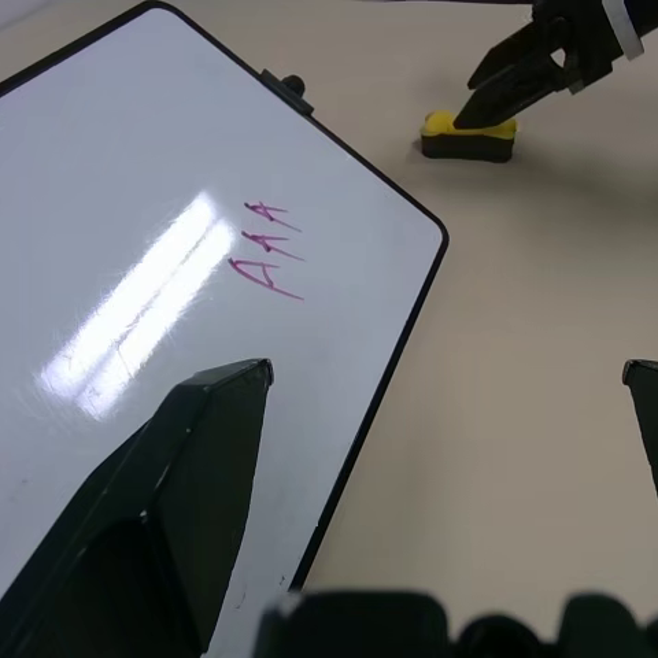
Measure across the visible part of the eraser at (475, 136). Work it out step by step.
Actual size: about 6.3 cm
Endpoints: (421, 133), (512, 139)
Size in pixels = sqrt((512 - 421)^2 + (139 - 133)^2) = 91 px
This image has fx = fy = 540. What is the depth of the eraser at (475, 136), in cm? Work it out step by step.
Distance from the camera = focal length * actual size / size in pixels = 540 * 6.3 / 91 = 37.4 cm
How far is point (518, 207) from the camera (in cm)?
35.4
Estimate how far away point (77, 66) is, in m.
0.228
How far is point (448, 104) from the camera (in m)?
0.418
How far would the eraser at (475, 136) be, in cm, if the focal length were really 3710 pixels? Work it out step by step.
Distance from the camera = focal length * actual size / size in pixels = 3710 * 6.3 / 91 = 256.8 cm
